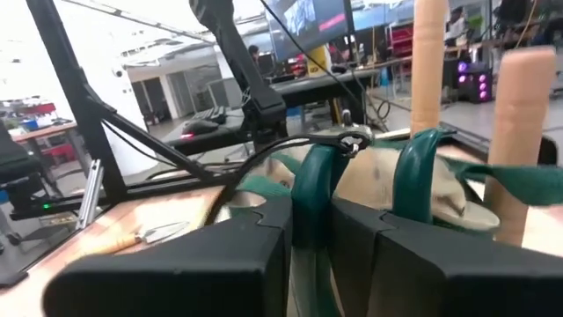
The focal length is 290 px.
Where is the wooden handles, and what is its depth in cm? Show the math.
Position in the image: (429, 61)
Opposite edges: (412, 67), (442, 68)
Size in pixels = sqrt((442 - 412)^2 + (68 - 67)^2) = 30 px
Real size: about 1.7 cm
Distance from the camera = focal length * real size / size in pixels = 290 * 1.7 / 30 = 16.4 cm
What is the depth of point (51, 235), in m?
0.550
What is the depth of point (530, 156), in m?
0.103
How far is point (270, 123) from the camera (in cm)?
57.9
